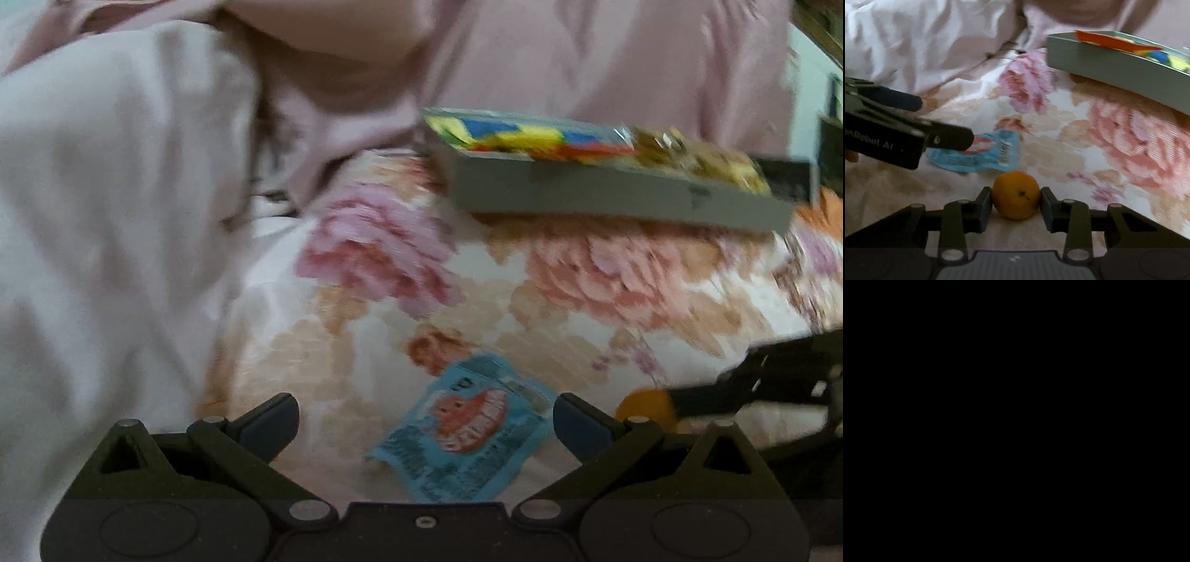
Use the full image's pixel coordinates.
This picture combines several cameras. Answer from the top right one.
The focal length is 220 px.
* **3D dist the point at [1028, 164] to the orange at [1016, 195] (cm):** 8.1
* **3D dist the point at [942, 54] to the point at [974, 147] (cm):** 15.9
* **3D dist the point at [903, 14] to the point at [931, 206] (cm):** 23.8
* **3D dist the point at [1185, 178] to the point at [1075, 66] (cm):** 16.7
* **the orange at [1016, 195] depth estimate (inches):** 5.0
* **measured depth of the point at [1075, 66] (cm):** 21.1
